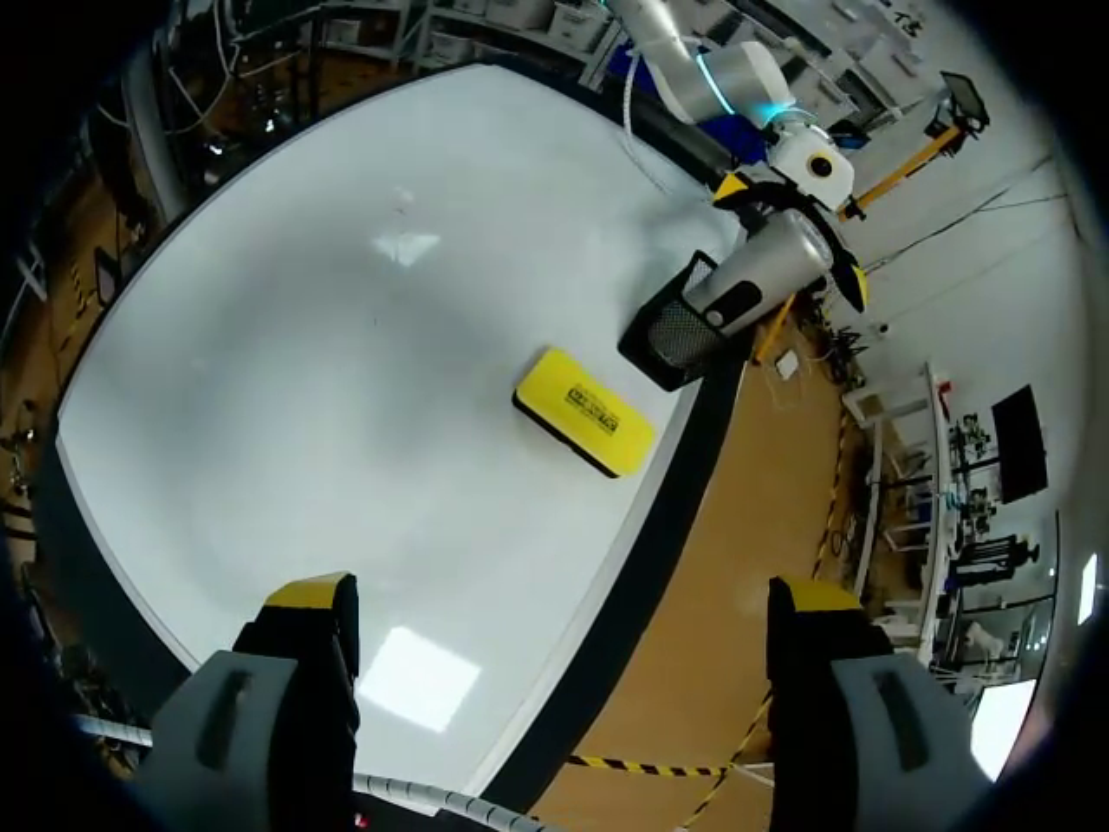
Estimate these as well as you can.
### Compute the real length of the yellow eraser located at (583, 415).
0.111 m

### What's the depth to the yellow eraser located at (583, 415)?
0.271 m

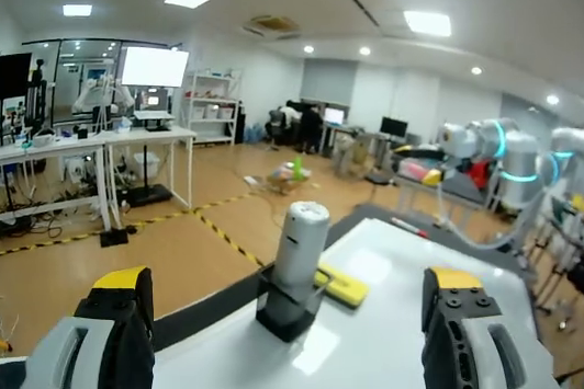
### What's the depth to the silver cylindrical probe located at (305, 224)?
0.230 m

